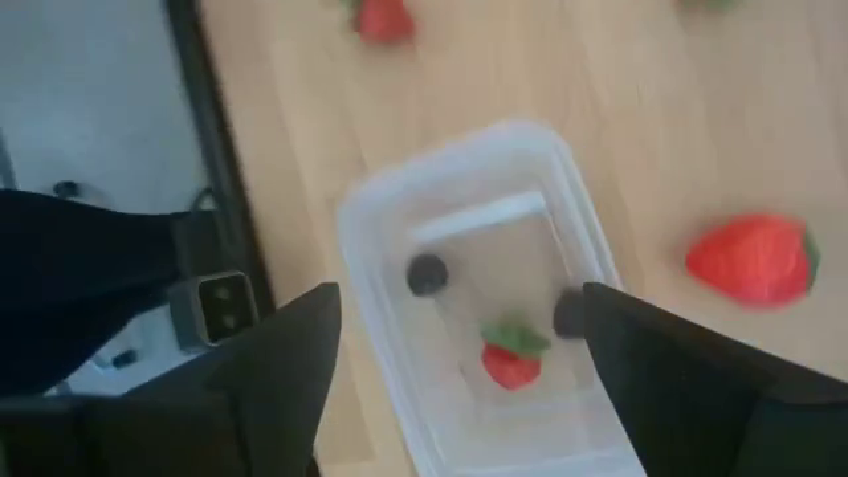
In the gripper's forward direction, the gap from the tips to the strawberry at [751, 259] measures 6.8 cm.
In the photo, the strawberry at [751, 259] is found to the right of the gripper.
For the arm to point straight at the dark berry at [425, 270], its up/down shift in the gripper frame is 5.1 cm down.
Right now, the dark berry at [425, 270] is 14.5 cm from the gripper tips.
